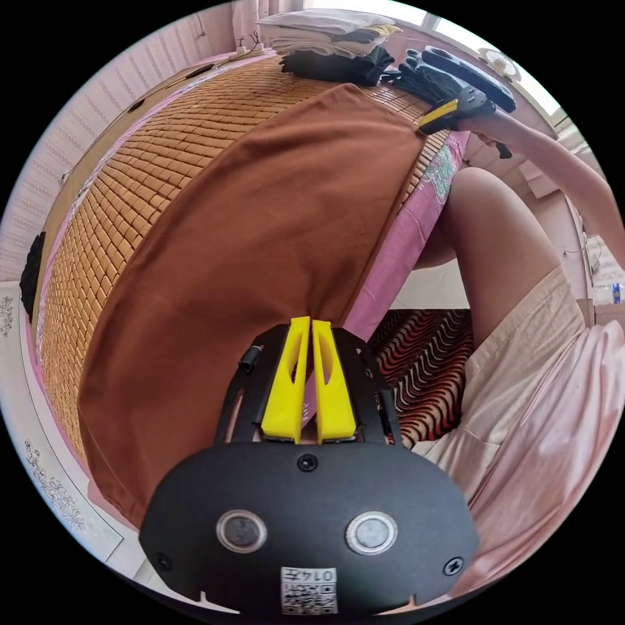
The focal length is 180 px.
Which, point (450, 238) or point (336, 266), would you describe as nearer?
point (336, 266)

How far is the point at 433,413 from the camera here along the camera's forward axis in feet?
0.74

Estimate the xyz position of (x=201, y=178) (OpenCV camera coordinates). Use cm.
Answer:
(-17.9, -22.3, 20.4)

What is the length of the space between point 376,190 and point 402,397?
1.089 feet

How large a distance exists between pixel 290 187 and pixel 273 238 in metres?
0.09

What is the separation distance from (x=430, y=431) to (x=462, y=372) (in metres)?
0.11

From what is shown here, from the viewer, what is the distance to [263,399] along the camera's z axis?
70mm

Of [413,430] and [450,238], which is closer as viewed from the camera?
[413,430]

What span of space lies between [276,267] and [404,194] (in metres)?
0.23

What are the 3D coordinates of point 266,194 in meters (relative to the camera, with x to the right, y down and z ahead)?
(-0.065, -0.169, 0.210)

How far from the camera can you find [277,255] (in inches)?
8.10

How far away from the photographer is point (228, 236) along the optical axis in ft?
0.67

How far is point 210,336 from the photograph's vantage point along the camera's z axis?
19.9 centimetres

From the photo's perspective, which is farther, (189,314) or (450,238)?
(450,238)

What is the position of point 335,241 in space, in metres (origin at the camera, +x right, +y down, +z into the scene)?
(0.025, -0.093, 0.209)

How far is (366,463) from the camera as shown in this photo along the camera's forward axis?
0.04 meters

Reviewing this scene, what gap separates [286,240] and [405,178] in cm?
22.7

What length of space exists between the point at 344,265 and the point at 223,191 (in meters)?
0.20

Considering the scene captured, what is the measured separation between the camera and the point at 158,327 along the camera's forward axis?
0.19m

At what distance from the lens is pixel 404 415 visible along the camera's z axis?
0.25m

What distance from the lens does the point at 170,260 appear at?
199 mm
